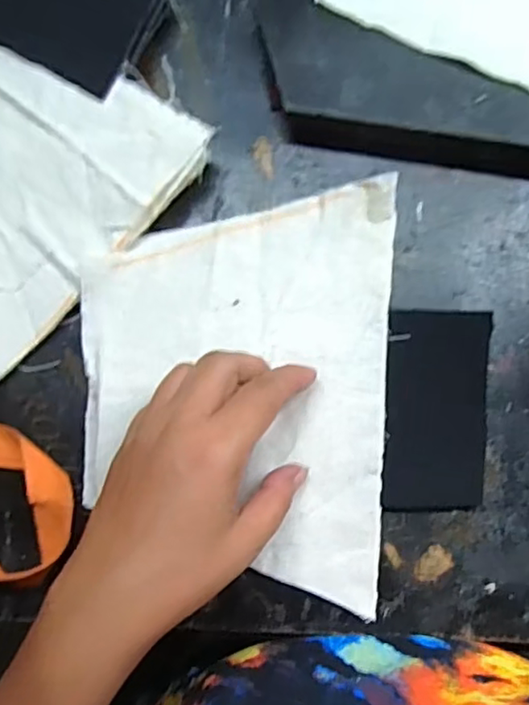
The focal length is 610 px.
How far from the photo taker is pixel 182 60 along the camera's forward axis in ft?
1.23

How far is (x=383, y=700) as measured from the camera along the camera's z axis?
0.25 m

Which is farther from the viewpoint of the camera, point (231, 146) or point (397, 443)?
point (231, 146)

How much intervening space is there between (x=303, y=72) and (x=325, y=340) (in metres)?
0.13

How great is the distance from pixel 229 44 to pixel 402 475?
0.25m

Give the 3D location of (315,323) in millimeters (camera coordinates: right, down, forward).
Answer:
(29, -10, 342)

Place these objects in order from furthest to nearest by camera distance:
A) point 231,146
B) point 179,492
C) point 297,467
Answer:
point 231,146
point 297,467
point 179,492

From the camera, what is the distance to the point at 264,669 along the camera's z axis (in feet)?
0.97

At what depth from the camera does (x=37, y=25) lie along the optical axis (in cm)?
36.4

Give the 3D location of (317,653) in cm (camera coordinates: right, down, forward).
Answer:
(2.9, 16.2, 29.7)

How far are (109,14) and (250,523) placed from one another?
0.27 metres

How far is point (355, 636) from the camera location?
307 mm

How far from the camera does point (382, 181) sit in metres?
0.34

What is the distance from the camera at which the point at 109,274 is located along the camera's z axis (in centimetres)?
34.5

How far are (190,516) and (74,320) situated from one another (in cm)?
14.4

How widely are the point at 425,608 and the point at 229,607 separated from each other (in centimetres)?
11.1

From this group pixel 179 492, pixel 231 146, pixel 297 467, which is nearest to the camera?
pixel 179 492

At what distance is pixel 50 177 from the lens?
0.35 metres

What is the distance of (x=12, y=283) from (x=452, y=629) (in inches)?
11.88

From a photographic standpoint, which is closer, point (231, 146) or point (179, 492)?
point (179, 492)

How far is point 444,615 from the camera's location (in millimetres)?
311

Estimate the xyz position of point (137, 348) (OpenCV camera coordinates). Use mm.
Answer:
(-65, 4, 340)

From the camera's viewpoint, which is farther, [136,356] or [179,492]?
[136,356]
